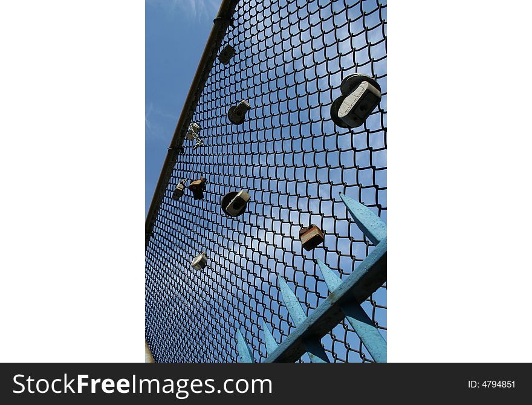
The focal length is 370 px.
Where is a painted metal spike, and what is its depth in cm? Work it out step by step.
Position in the image: (357, 318)
Edges: (317, 259), (385, 361)
Apparent size = sqrt((385 - 317)^2 + (361 - 259)^2) = 123 px
Actual size ≈ 22.0 cm
Depth = focal length * actual size / apparent size = 370 * 22.0 / 123 = 66.2 cm
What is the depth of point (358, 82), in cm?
76.6
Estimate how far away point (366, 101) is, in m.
0.75
